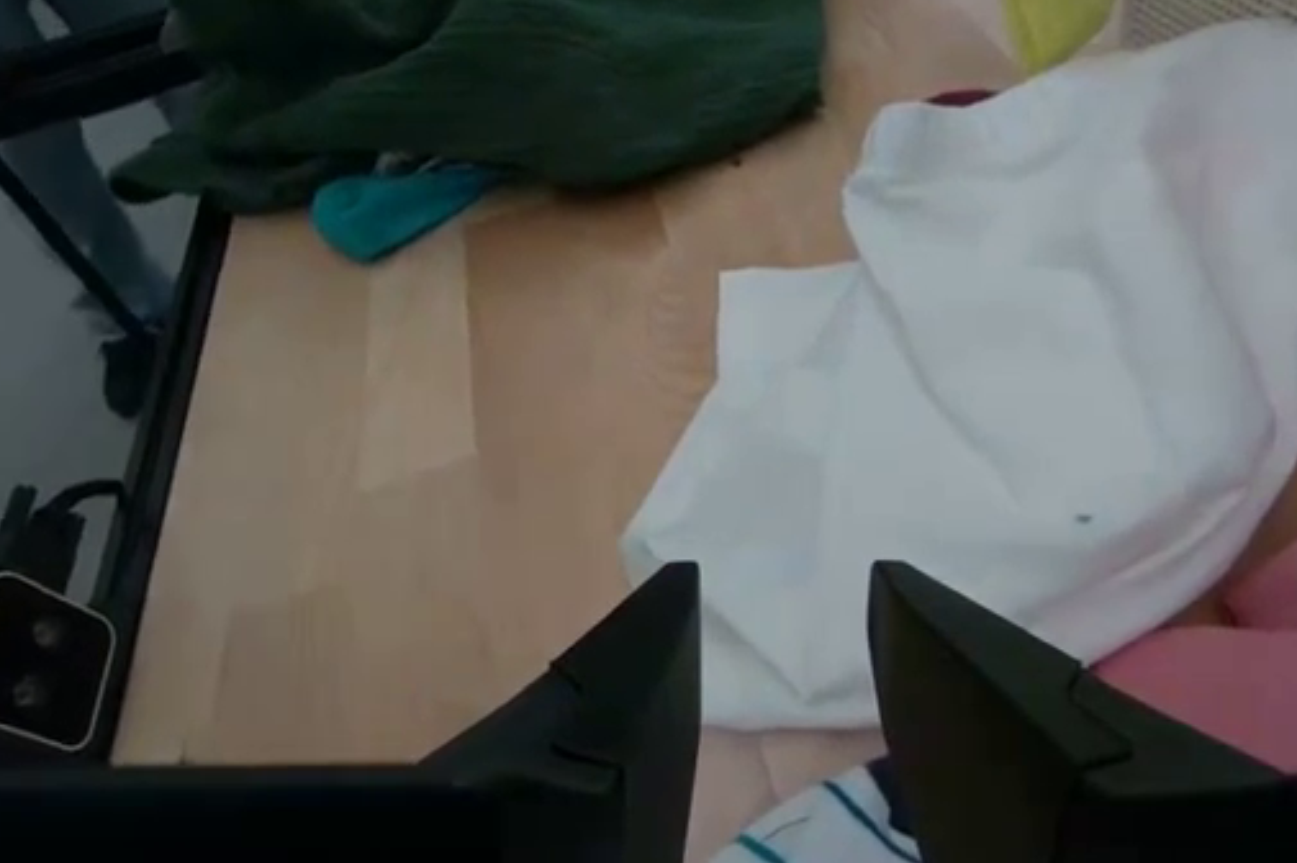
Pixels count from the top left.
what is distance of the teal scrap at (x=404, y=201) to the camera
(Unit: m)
Depth: 0.376 m.
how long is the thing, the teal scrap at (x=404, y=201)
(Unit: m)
Around 0.075 m, longest side.
